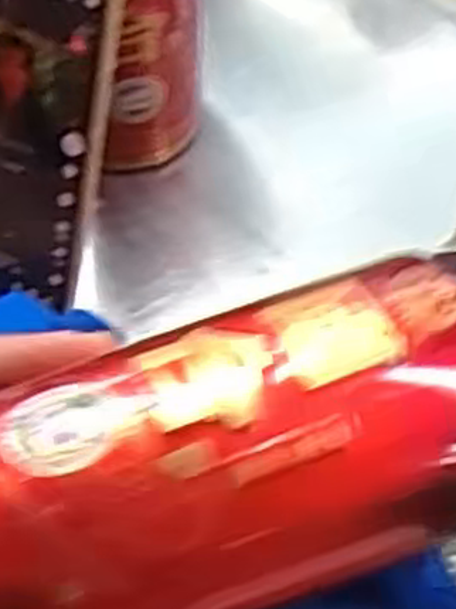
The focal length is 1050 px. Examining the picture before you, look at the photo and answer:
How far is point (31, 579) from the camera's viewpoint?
9.51 inches

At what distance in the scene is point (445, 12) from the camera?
605mm

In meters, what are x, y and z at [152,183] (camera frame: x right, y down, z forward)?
(-0.037, -0.059, 0.517)

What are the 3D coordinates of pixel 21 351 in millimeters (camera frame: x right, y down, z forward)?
(-60, 14, 303)

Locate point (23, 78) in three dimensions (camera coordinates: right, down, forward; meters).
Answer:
(-0.080, -0.088, 0.414)

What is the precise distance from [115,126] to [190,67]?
0.044m

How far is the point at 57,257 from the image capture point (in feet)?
1.476

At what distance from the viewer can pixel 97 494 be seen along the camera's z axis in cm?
24.6

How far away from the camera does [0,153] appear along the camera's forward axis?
0.434m

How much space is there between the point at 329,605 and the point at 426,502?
0.094 m

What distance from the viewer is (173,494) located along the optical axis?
0.251 meters

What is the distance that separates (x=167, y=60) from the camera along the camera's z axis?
0.463 meters

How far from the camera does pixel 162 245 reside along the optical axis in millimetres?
500

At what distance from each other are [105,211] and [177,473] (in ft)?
0.885

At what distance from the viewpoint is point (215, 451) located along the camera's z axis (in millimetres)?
254

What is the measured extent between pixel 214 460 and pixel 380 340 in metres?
0.055

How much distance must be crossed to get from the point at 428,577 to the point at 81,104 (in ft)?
0.733
